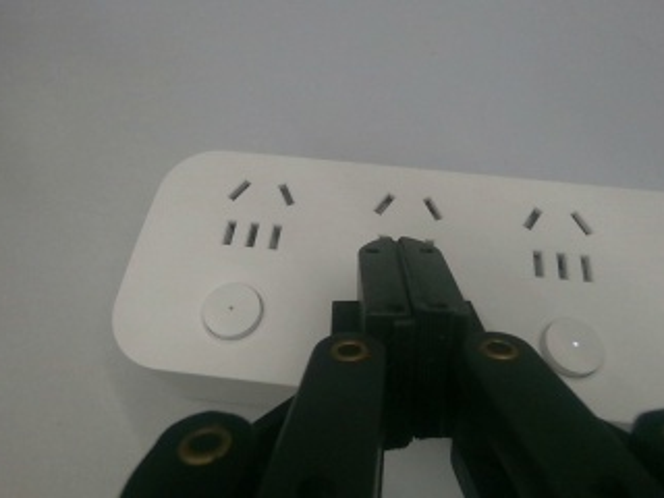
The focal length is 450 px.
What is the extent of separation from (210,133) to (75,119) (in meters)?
0.058

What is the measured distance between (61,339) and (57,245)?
36mm

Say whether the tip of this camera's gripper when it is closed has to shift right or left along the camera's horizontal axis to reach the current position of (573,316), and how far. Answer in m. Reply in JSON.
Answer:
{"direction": "right", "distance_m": 0.049}

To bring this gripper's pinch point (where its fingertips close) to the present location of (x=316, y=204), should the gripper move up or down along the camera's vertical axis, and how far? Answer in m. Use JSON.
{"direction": "up", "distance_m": 0.019}

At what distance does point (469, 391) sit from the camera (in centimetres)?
6.6

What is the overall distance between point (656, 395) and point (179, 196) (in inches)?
5.22

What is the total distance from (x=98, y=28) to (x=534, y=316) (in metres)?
0.230

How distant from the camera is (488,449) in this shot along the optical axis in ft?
0.204

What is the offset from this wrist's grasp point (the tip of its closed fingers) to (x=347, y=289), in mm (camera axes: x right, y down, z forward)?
(-8, 4, 4)

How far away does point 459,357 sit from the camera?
7.0 cm

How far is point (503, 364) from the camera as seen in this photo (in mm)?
66

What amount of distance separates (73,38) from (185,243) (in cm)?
15.6

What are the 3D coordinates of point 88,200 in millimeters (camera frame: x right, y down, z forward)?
(-91, -18, 170)

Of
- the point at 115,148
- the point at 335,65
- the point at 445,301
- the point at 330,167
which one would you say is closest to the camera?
the point at 445,301

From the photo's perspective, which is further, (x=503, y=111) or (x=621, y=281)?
(x=503, y=111)

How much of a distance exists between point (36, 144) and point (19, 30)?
3.03 inches

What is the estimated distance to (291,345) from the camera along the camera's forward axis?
110 mm

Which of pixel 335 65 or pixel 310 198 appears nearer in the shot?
pixel 310 198

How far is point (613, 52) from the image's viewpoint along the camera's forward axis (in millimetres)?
202

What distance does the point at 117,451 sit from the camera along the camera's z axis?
0.421 ft

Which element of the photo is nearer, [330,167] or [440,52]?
[330,167]

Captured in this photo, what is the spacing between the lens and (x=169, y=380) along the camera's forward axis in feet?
0.380

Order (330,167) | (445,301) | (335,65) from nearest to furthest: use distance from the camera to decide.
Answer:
(445,301), (330,167), (335,65)

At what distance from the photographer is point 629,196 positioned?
128mm

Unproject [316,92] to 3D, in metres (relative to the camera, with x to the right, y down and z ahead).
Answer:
(-0.007, -0.068, 0.195)

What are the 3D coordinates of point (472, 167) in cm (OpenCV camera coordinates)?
(5.5, -3.2, 17.3)

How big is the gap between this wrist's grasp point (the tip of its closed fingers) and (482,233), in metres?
0.033
